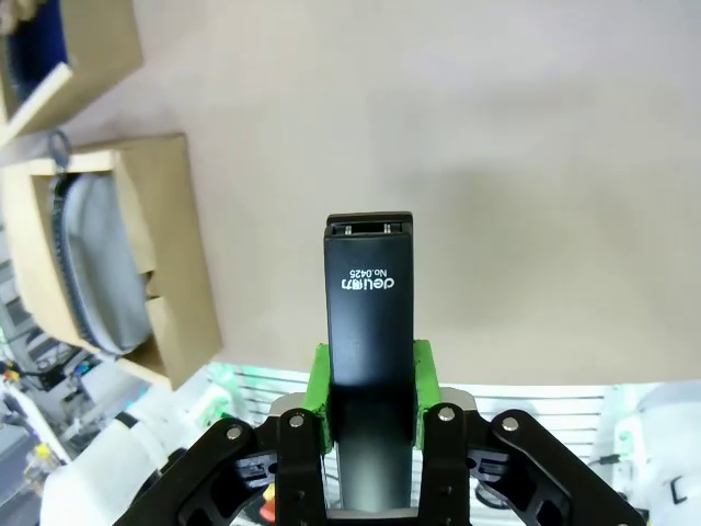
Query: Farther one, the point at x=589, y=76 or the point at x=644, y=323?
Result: The point at x=644, y=323.
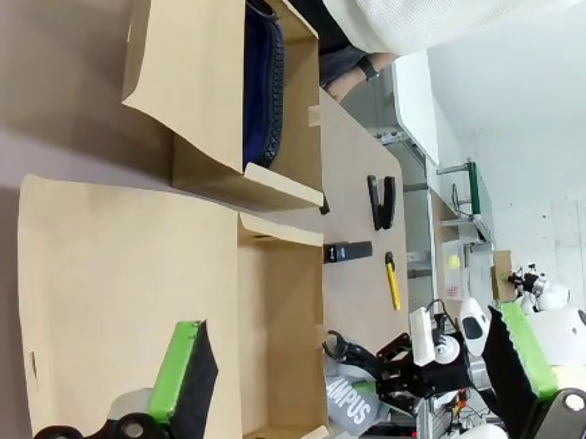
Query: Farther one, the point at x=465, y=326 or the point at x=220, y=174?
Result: The point at x=465, y=326.
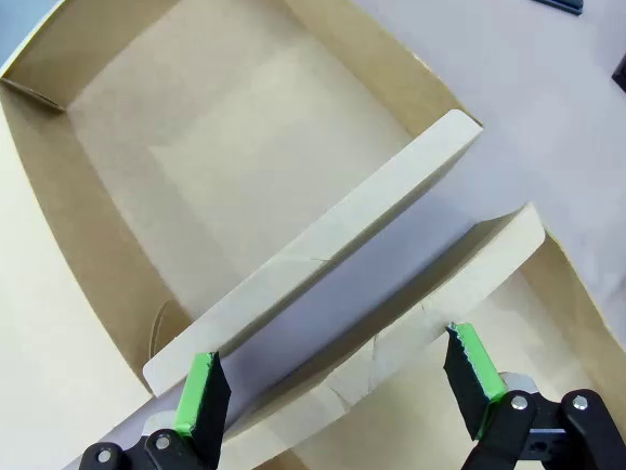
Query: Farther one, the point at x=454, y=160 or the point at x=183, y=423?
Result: The point at x=454, y=160.
